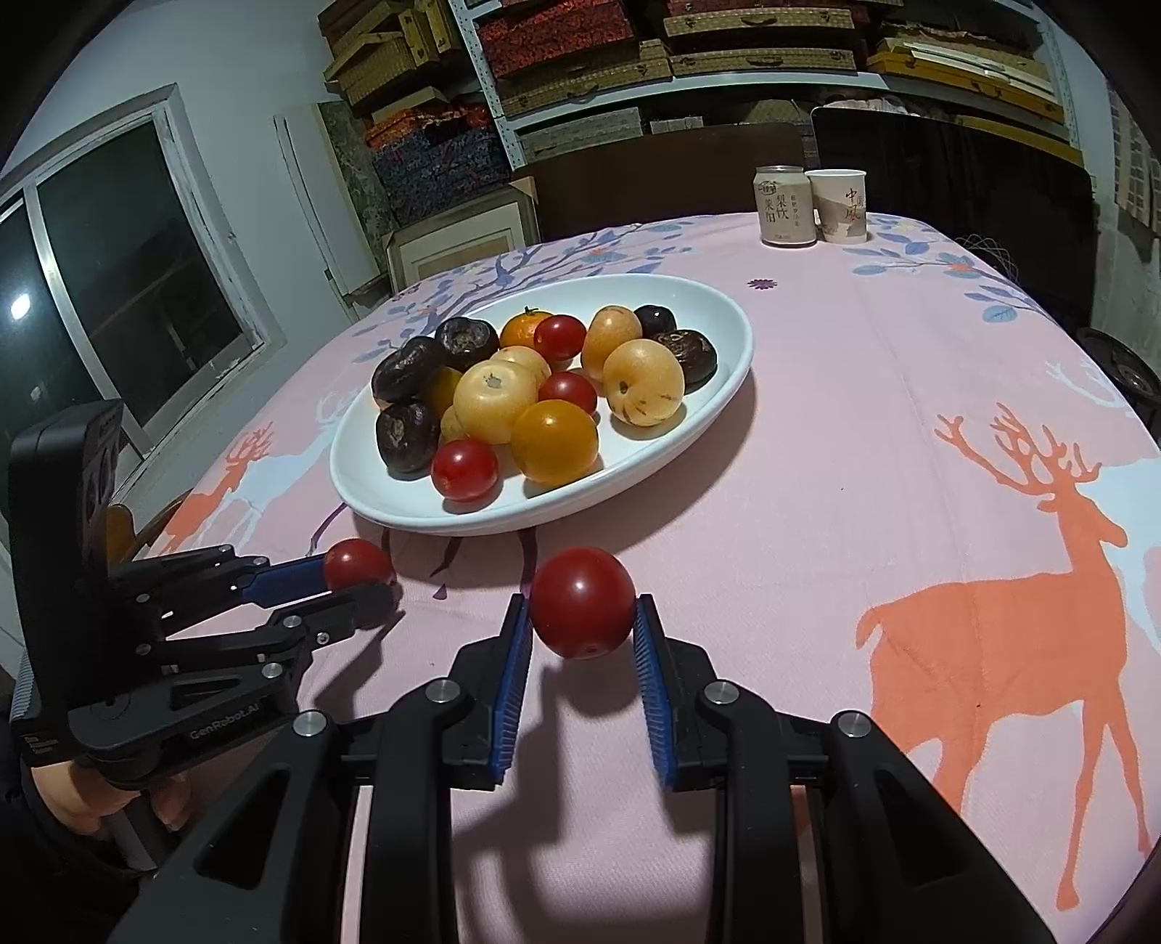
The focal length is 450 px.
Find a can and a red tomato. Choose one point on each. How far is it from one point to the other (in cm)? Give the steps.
Can: at (780, 188), depth ≈ 35.0 cm
Red tomato: at (582, 597), depth ≈ 11.0 cm
Gap across the image ≈ 40.0 cm
Depth gap = 35.0 - 11.0 = 24.0 cm
Total distance = sqrt(gap across the image^2 + depth gap^2) = sqrt(40.0^2 + 24.0^2) = 46.6 cm
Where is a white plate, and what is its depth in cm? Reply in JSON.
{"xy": [586, 293], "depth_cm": 32.8}
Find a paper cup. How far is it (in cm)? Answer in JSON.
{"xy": [840, 192], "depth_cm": 33.1}
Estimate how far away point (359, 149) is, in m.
1.193
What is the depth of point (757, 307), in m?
0.301
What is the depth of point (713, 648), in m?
0.138
